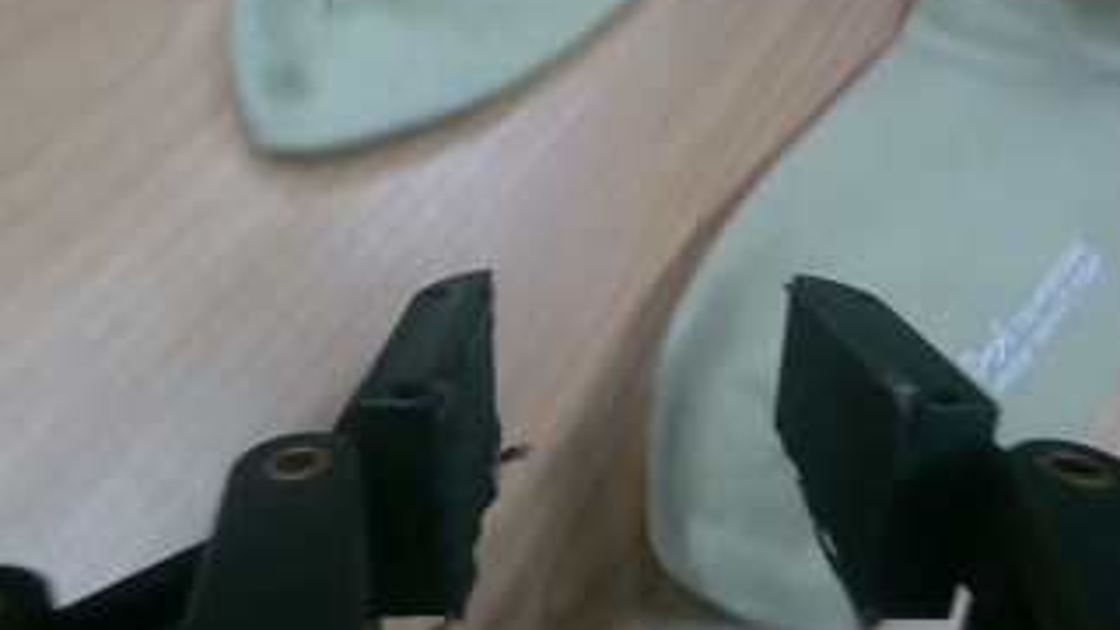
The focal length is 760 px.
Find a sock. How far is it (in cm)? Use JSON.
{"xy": [1069, 127], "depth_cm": 16.9}
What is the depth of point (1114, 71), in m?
0.177
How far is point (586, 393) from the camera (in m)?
0.135
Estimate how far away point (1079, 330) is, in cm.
14.8
